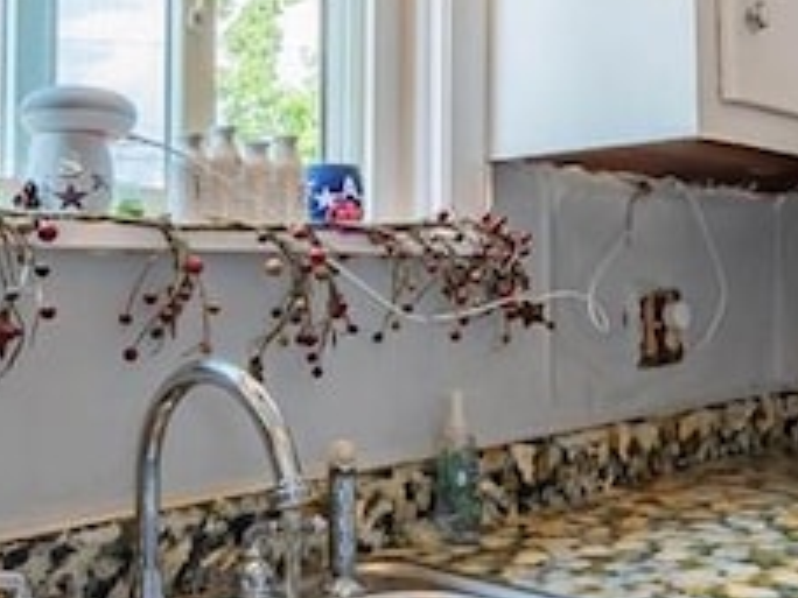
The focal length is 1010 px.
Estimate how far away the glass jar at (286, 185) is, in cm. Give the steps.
Edges: (283, 133), (287, 225)
Real span ≈ 10.4 cm
Span in pixels = √((287 − 283)² + (225 − 133)²) = 92 px
Depth = focal length × real span / span in pixels = 1010 × 10.4 / 92 = 114.2 cm
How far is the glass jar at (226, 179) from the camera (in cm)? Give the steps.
Edges: (227, 125), (221, 221)
Real span ≈ 10.5 cm
Span in pixels = √((227 − 221)² + (221 − 125)²) = 96 px
Depth = focal length × real span / span in pixels = 1010 × 10.5 / 96 = 110.5 cm
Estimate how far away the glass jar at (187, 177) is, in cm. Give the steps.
Edges: (186, 133), (191, 222)
Real span ≈ 9.7 cm
Span in pixels = √((191 − 186)² + (222 − 133)²) = 89 px
Depth = focal length × real span / span in pixels = 1010 × 9.7 / 89 = 110.1 cm
